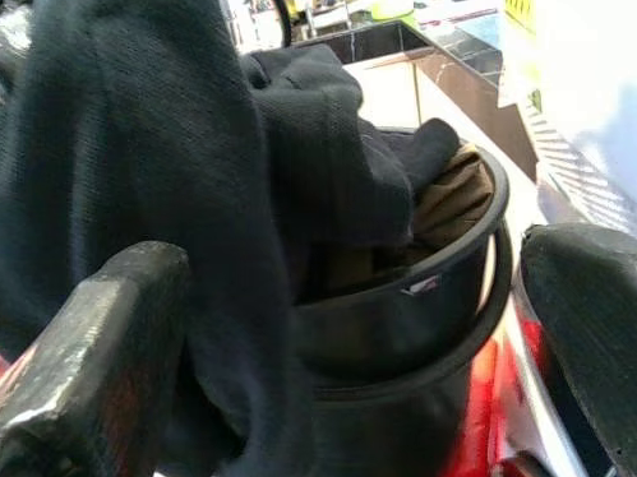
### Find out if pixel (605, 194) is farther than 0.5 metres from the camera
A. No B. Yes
A

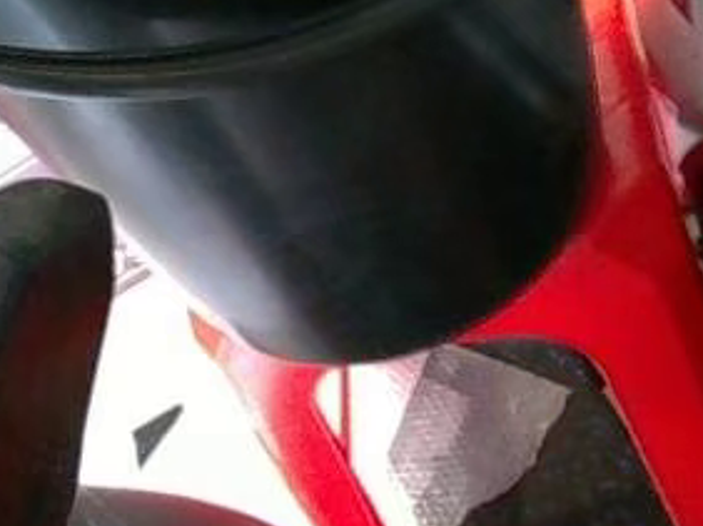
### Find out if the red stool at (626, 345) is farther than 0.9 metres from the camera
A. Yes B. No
B

